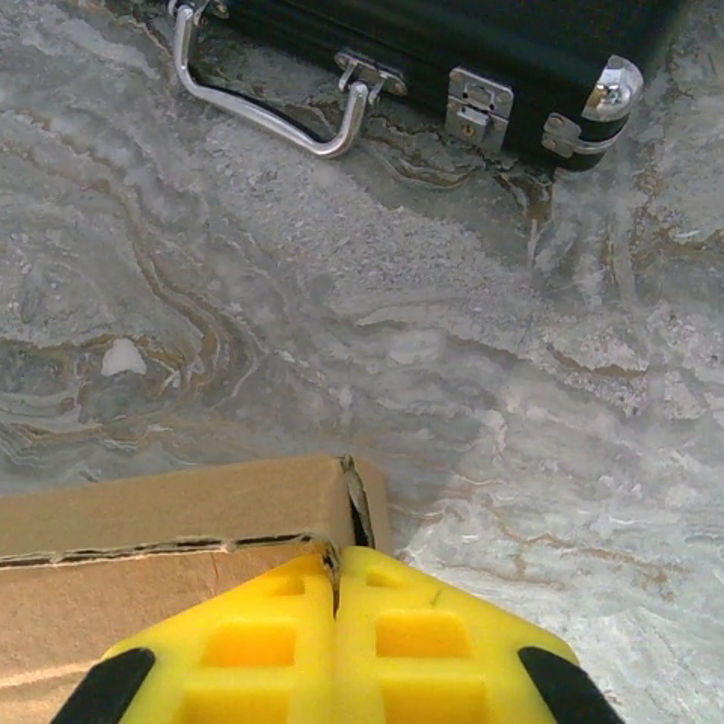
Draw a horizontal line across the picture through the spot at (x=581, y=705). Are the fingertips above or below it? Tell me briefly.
In the picture, the fingertips are above the spot at (x=581, y=705).
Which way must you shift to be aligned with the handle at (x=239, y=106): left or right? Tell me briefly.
Left!
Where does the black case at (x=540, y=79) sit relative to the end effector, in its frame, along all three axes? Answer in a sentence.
Head 7.5 cm right, 7.5 cm up and 16.2 cm forward.
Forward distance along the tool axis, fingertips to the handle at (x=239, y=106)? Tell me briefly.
Roughly 23.8 cm ahead of the tips.
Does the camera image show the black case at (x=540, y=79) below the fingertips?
No.
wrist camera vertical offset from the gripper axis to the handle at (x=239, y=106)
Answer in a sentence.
Moving 6.3 cm up aligns it.
